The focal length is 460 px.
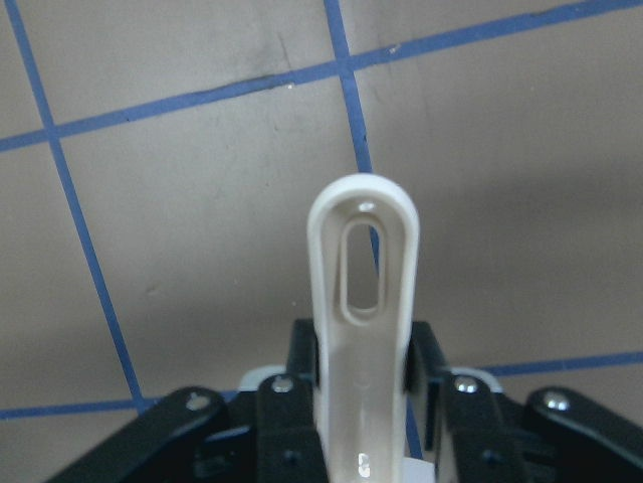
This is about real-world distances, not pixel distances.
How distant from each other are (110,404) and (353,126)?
1.044 feet

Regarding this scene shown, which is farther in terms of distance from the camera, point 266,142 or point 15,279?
point 15,279

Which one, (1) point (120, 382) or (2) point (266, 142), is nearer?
(2) point (266, 142)

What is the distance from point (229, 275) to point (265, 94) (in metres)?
0.140

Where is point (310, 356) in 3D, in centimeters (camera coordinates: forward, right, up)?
(12.8, -0.4, -3.2)

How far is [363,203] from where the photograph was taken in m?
0.140

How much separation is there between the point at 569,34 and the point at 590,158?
3.14 inches

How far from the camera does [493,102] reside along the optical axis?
0.308m

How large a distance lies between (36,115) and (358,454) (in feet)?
1.171

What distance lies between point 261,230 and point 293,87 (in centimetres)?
10.7

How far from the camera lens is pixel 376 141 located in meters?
0.326

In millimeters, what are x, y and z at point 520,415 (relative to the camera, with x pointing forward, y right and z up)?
(107, 45, -40)

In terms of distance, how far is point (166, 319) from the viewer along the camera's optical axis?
382 millimetres

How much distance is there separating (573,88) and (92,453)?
32.5cm

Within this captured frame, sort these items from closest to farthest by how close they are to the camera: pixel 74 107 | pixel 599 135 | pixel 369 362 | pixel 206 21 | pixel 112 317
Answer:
pixel 369 362
pixel 599 135
pixel 206 21
pixel 74 107
pixel 112 317

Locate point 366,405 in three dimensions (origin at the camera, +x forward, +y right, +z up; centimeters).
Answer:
(16.2, 1.4, -5.7)

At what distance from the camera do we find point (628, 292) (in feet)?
1.045

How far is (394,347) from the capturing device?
15.4 cm

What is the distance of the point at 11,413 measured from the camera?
429 millimetres

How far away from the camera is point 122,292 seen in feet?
1.260

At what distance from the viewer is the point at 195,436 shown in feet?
0.313

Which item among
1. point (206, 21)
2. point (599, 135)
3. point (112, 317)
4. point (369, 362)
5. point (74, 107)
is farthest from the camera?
point (112, 317)

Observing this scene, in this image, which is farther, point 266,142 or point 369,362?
point 266,142
